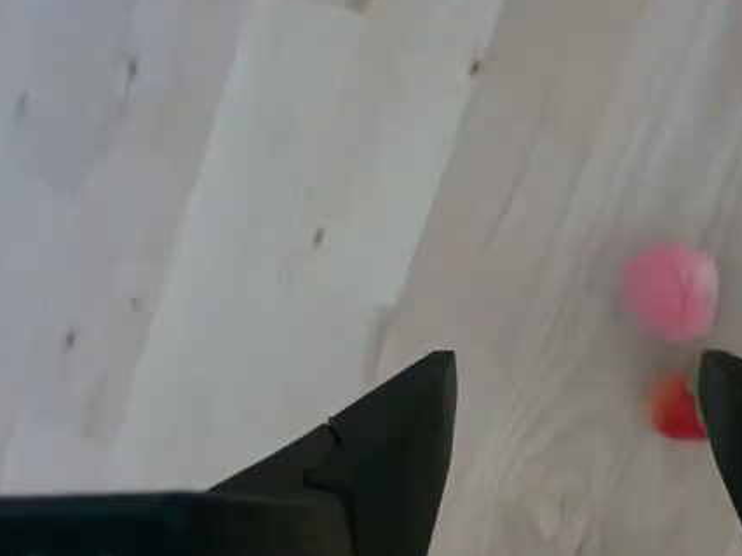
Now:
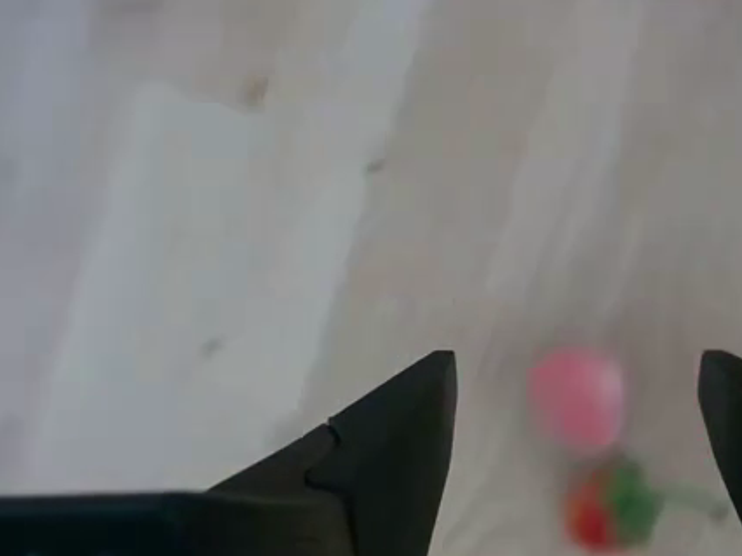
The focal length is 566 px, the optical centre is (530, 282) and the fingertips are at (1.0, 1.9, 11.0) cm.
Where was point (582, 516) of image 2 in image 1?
[667, 403]
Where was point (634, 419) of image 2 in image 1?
[723, 316]
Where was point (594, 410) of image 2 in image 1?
[687, 305]
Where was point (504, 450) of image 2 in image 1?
[592, 344]
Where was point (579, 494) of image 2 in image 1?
[663, 385]
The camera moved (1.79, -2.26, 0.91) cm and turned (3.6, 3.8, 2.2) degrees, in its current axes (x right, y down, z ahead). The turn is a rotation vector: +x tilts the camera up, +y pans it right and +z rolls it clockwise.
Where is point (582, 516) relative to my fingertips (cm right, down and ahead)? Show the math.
Same point in image 1: (667, 403)
Lens distortion: small
Without the rotation = (667, 403) rotated by (-3.6, -3.8, -2.2) degrees = (635, 434)
Disparity in y = 434 - 516 = -82 px
Pixels from centre = 434 - 282 = 152 px
Depth = (focal length * move down - pixels from centre * move ahead) / disparity = (566 * (-2.26) - 152 * 0.91) / (-82) = (-1279.16 - 138.32) / (-82) = -1417.48 / (-82) = 17.3 cm
Right of the camera = (x - centre x) * depth / focal length = (582 - 530) * 17.3 / 566 = 1.6 cm
Down from the camera = (y - centre y) * depth / focal length = (516 - 282) * 17.3 / 566 = 7.2 cm
From the fingertips = (right, down, depth) - fingertips = (1.6, 7.2, 17.3) - (1.0, 1.9, 11.0) = (0.6, 5.3, 6.3) cm
If I closed now, would that point be between the fingertips? no
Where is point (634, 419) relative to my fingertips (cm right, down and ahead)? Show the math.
Same point in image 1: (723, 316)
Lens distortion: small
Without the rotation = (723, 316) rotated by (-3.6, -3.8, -2.2) degrees = (685, 344)
Disparity in y = 344 - 419 = -75 px
Pixels from centre = 344 - 282 = 62 px
Depth = (focal length * move down - pixels from centre * move ahead) / disparity = (566 * (-2.26) - 62 * 0.91) / (-75) = (-1279.16 - 56.42) / (-75) = -1335.58 / (-75) = 17.8 cm
Right of the camera = (x - centre x) * depth / focal length = (634 - 530) * 17.8 / 566 = 3.3 cm
Down from the camera = (y - centre y) * depth / focal length = (419 - 282) * 17.8 / 566 = 4.3 cm
From the fingertips = (right, down, depth) - fingertips = (3.3, 4.3, 17.8) - (1.0, 1.9, 11.0) = (2.3, 2.4, 6.8) cm
If I closed now, would that point be between the fingertips? no
